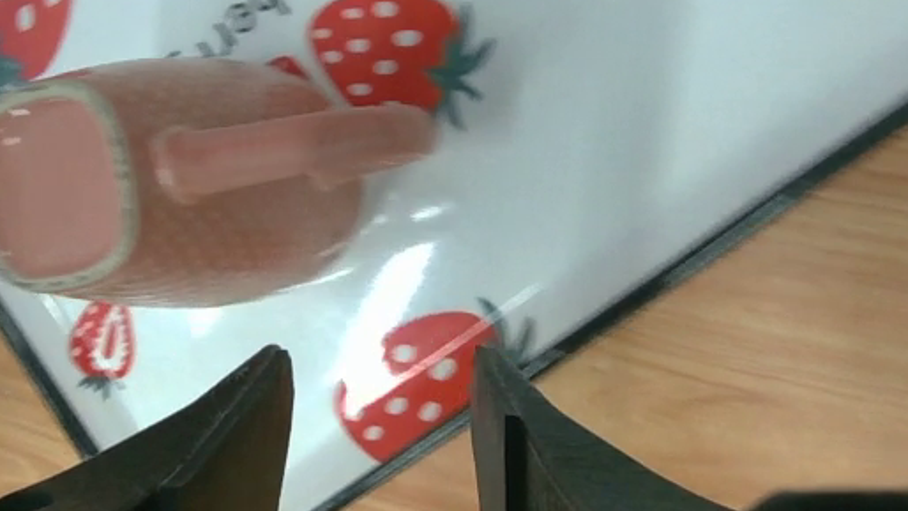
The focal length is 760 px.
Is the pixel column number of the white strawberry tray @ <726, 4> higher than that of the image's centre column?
yes
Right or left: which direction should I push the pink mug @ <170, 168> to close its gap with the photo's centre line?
right
